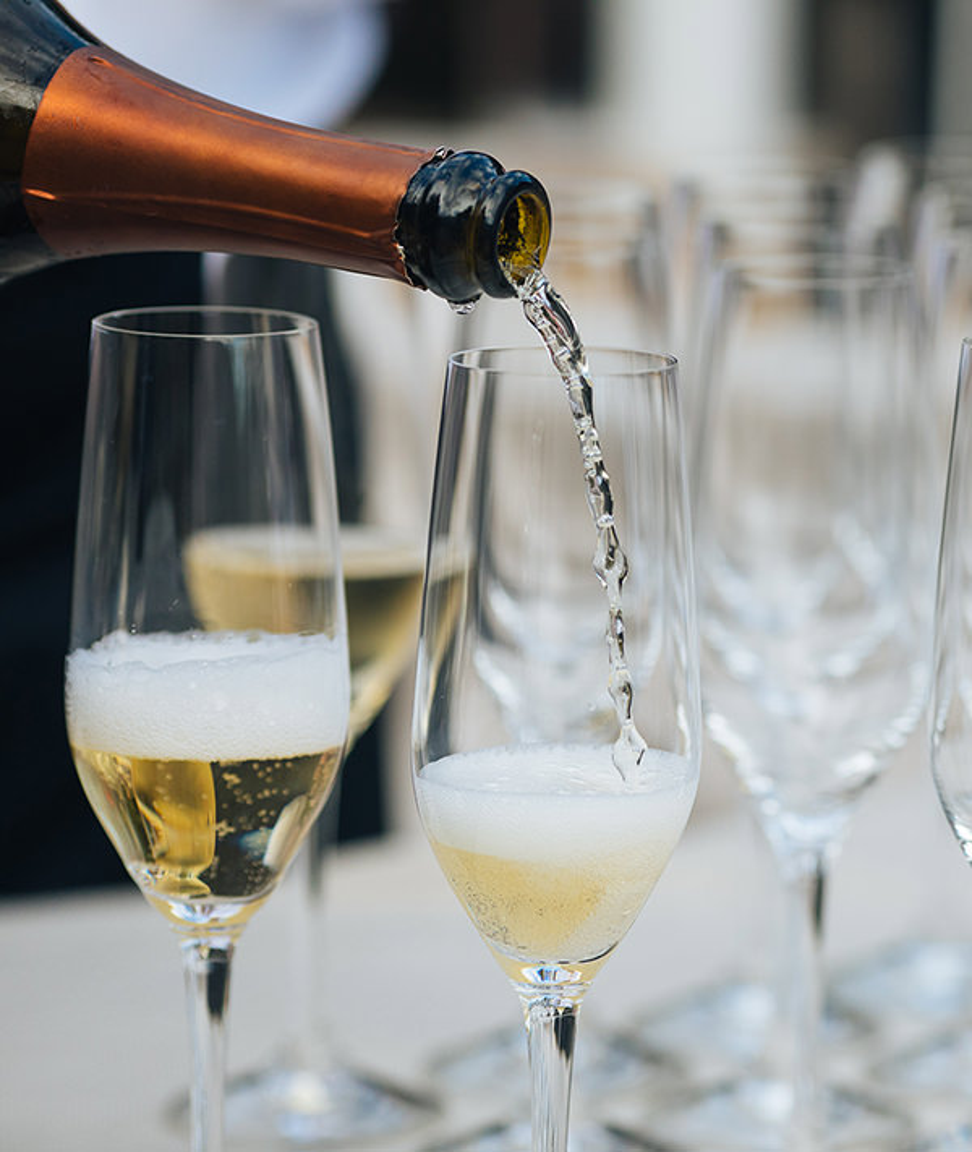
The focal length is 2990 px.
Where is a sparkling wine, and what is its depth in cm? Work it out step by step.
Location: (596, 491)
Edges: (538, 268), (635, 768)
Apparent size = √((635 − 538)² + (768 − 268)²) = 509 px
Physical size ≈ 11.1 cm
Depth = focal length × physical size ÷ apparent size = 2990 × 11.1 ÷ 509 = 65.2 cm
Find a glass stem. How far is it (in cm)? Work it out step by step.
Location: (311, 947)
Edges: (305, 1070), (337, 785)
Apparent size = √((337 − 305)² + (1070 − 785)²) = 287 px
Physical size ≈ 8.2 cm
Depth = focal length × physical size ÷ apparent size = 2990 × 8.2 ÷ 287 = 85.4 cm
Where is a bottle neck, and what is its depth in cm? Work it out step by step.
Location: (203, 174)
Edges: (28, 141), (397, 213)
Apparent size = √((397 − 28)² + (213 − 141)²) = 376 px
Physical size ≈ 8.6 cm
Depth = focal length × physical size ÷ apparent size = 2990 × 8.6 ÷ 376 = 68.4 cm
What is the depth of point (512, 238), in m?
0.653
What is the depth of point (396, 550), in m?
0.831
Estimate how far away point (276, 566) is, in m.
0.695
